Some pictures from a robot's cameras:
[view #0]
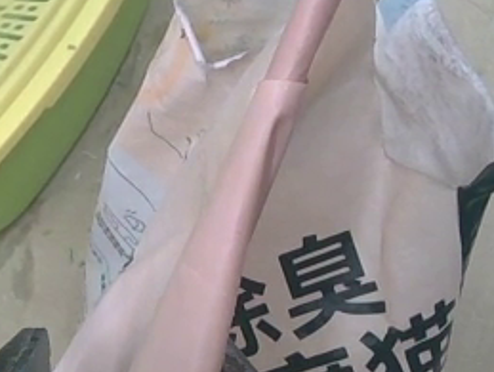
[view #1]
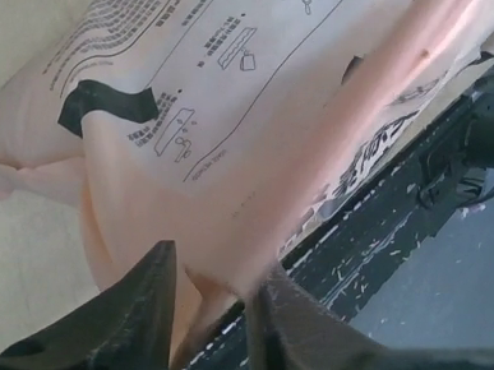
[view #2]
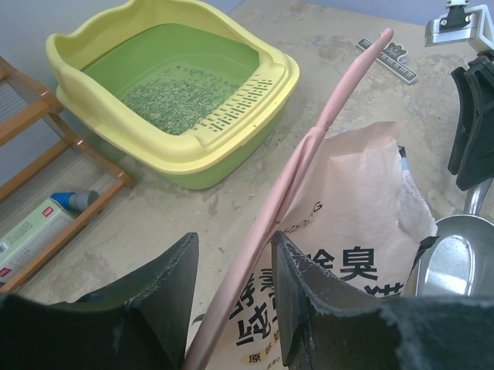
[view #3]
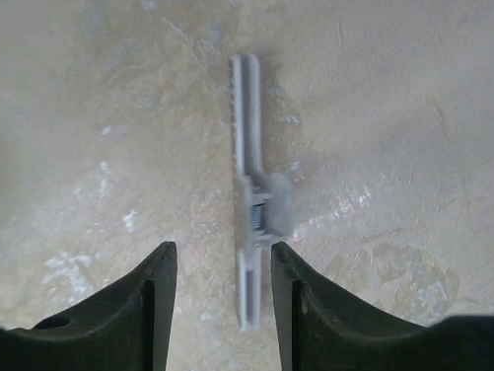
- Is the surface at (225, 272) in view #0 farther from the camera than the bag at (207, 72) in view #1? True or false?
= False.
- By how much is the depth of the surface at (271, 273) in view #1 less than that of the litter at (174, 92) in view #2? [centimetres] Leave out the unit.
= 45.7
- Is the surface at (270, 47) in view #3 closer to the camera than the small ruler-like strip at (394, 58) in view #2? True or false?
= True.
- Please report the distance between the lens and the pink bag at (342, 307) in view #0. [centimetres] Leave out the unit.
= 18.3
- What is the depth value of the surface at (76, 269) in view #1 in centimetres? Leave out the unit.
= 32.0
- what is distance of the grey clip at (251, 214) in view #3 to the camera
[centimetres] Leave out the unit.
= 21.7
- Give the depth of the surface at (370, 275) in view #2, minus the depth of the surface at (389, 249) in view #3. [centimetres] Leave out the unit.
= -4.0
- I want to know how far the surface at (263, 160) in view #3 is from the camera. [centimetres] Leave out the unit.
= 20.9
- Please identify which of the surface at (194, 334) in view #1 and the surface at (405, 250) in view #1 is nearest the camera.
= surface at (194, 334) in view #1
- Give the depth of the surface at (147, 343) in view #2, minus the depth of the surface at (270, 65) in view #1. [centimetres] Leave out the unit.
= -13.8
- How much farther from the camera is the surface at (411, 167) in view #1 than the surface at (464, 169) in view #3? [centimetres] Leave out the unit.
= 34.6
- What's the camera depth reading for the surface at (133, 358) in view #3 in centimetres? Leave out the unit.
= 7.7
